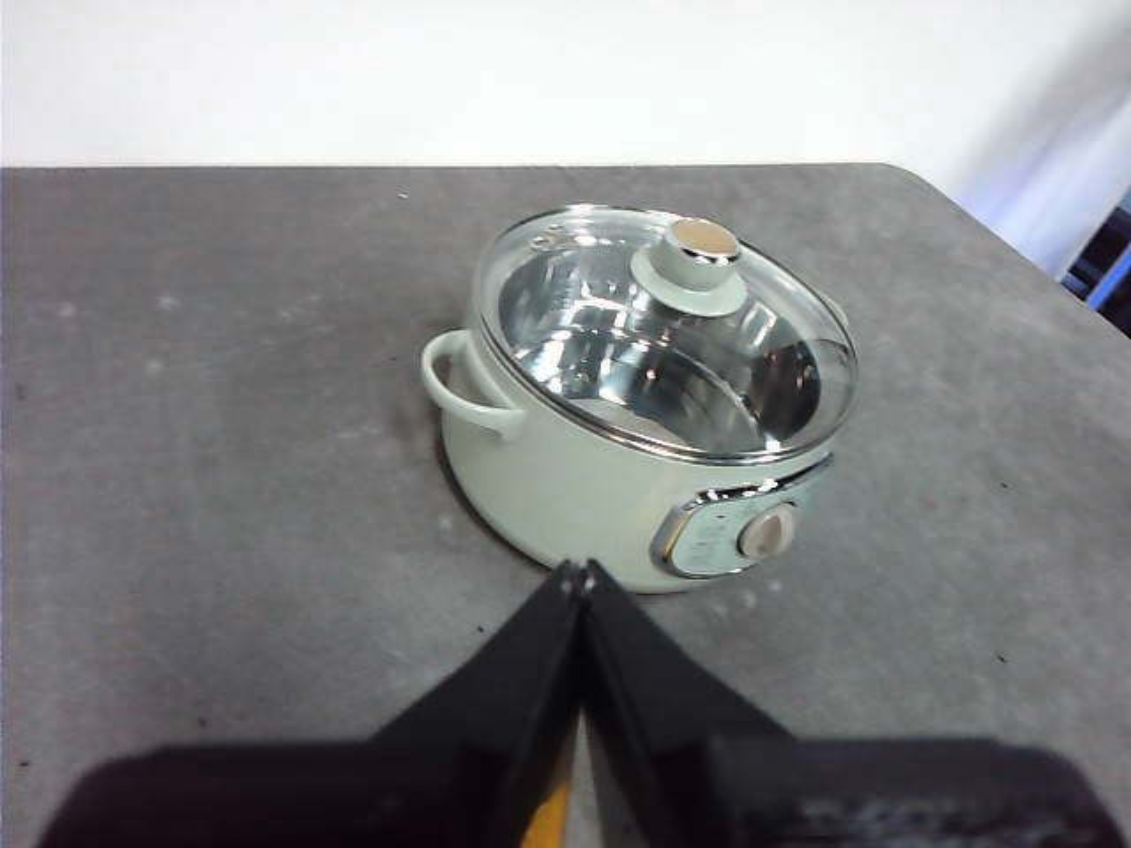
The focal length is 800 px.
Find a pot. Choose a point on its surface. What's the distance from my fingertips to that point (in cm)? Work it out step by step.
Where the fingertips would meet: pixel (578, 587), depth ≈ 13.3 cm
Pot: pixel (645, 393), depth ≈ 58.1 cm
Ahead = object depth - fingertip depth = 58.1 - 13.3 = 44.8 cm
Right of the fingertips ≈ 4.9 cm
Down from the fingertips ≈ -5.0 cm
Straight-line distance = sqrt(ahead^2 + right^2 + down^2) = sqrt(44.8^2 + 4.9^2 + (-5.0)^2) = 45.3 cm
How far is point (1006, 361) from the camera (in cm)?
80.8
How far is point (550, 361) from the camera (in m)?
0.542
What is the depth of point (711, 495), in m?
0.410
